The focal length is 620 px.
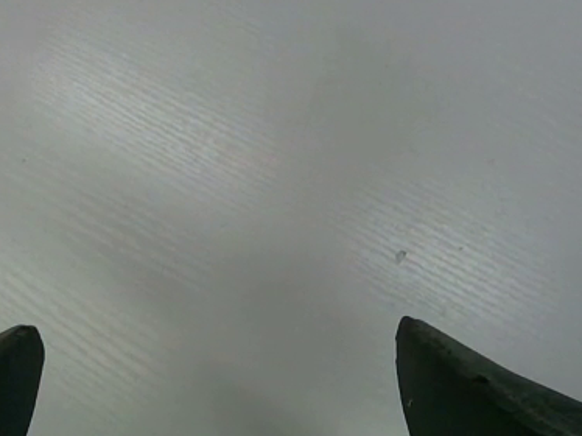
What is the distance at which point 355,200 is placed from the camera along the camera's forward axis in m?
0.27

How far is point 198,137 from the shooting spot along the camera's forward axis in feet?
0.91

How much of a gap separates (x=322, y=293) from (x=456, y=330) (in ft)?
0.19

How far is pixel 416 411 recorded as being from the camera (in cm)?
13.2

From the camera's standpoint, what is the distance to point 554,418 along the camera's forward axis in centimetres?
8.7

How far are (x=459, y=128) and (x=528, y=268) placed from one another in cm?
6.6

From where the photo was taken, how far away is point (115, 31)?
28.4 cm

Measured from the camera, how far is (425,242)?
269 millimetres

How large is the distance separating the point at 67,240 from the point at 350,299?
132 millimetres

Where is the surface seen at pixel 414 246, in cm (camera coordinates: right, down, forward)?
(5.3, 1.3, 26.9)

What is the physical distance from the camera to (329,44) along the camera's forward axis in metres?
0.28

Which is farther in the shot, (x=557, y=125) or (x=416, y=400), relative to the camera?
(x=557, y=125)

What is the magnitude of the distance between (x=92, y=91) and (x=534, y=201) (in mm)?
202

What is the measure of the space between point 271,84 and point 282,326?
0.11 metres

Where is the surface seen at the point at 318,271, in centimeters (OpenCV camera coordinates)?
(1.1, 2.4, 27.0)

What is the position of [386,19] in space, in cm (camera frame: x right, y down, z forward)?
(4.1, -8.6, 27.8)

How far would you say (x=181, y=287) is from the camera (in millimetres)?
273

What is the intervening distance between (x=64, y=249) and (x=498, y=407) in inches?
9.08

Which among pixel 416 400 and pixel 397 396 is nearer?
pixel 416 400

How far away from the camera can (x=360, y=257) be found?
270 millimetres
